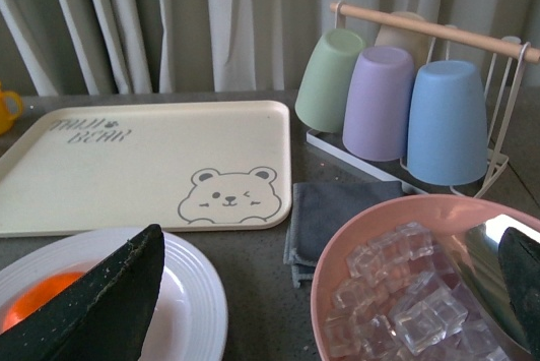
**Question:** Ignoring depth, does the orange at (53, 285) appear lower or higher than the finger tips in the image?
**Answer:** Lower.

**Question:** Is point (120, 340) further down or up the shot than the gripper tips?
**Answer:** Down.

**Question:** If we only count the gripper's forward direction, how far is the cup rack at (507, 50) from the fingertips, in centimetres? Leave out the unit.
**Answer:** 30.1

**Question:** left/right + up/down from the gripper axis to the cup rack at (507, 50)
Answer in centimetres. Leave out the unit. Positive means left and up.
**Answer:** (-18.8, -4.2)

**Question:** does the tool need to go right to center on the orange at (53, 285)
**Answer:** No.

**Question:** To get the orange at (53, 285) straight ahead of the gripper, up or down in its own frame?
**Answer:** down

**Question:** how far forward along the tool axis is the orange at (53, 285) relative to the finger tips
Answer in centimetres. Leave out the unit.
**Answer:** 13.9

